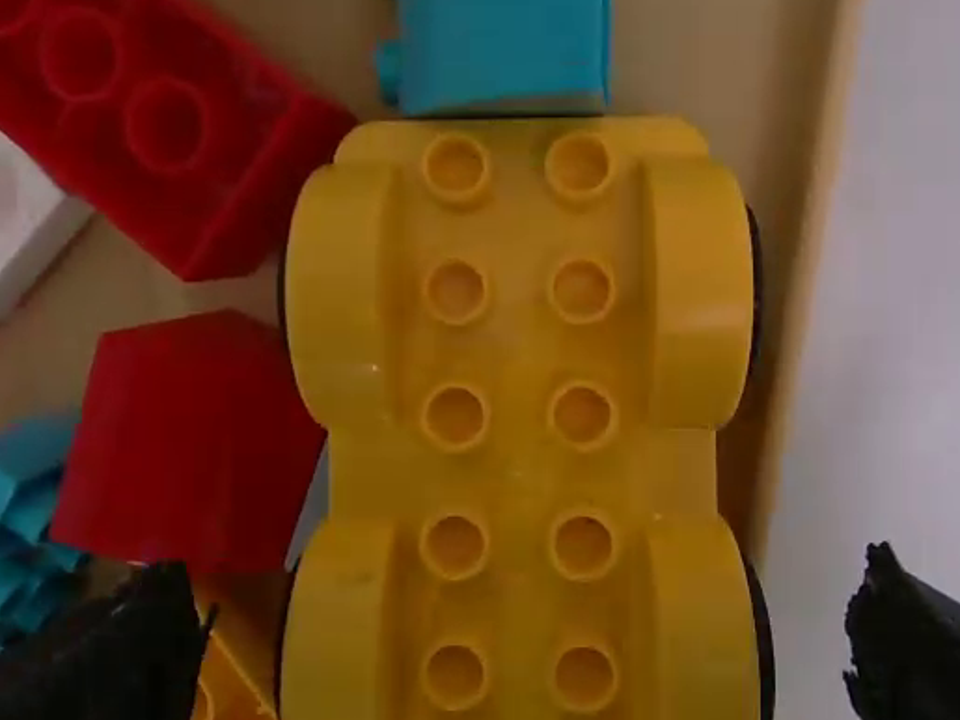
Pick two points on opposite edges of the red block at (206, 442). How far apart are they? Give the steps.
True span ≈ 3.2 cm
Edges: (84, 414), (313, 468)
Span in pixels = √((313 - 84)² + (468 - 414)²) = 235 px
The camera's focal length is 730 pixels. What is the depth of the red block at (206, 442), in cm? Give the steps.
Depth = focal length · true span / span in pixels = 730 · 3.2 / 235 = 9.9 cm
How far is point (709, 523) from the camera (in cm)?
8.9
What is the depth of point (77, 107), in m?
0.101
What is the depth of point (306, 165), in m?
0.106
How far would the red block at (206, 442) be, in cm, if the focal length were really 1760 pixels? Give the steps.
Depth = focal length · true span / span in pixels = 1760 · 3.2 / 235 = 24.0 cm
